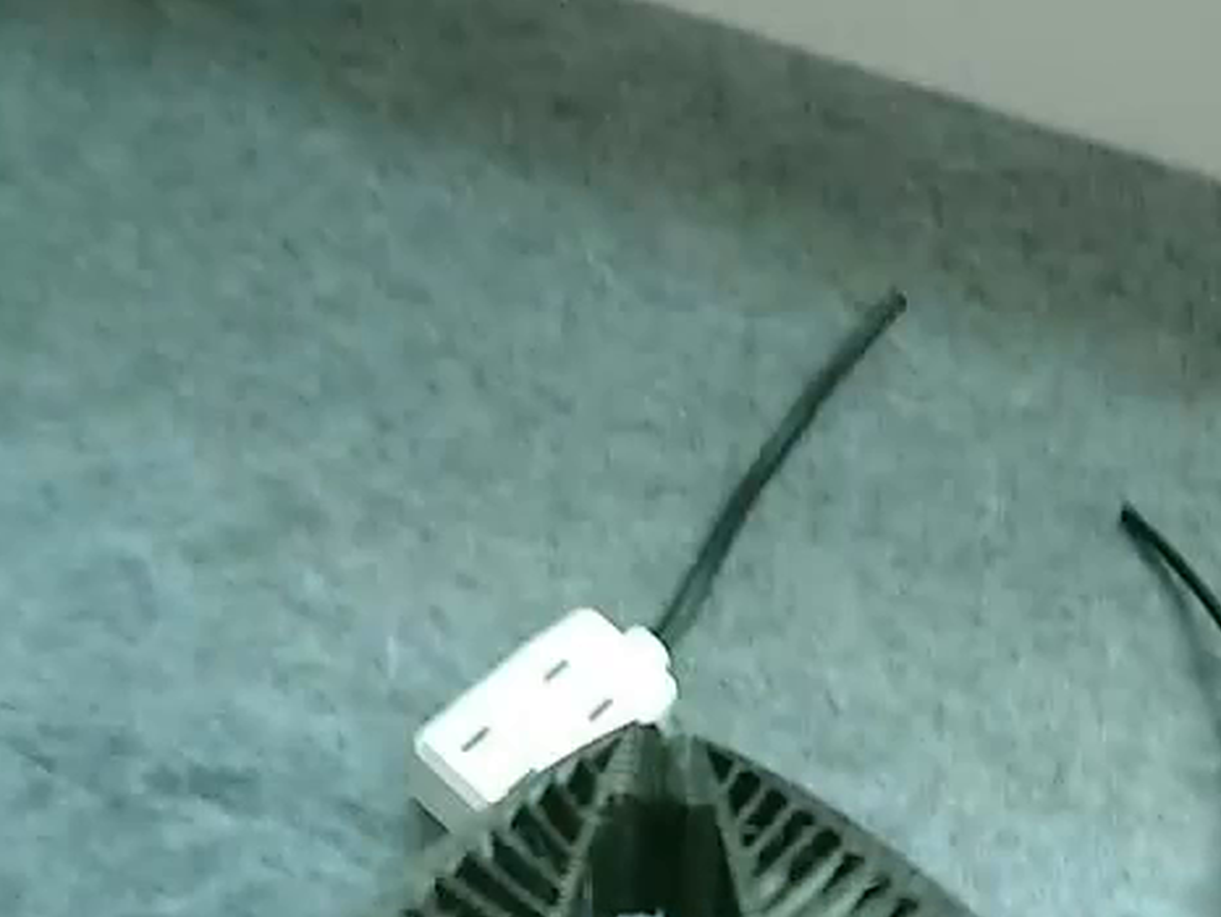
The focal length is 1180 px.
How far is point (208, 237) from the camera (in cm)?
30.2
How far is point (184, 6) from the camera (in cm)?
34.8
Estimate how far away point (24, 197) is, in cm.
29.7
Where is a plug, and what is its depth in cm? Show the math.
Position in the image: (585, 679)
Endpoints: (411, 774), (659, 643)
Size in pixels = √((659 - 411)² + (774 - 643)²) = 280 px
True size ≈ 5.7 cm
Distance from the camera = focal length × true size / size in pixels = 1180 × 5.7 / 280 = 24.0 cm
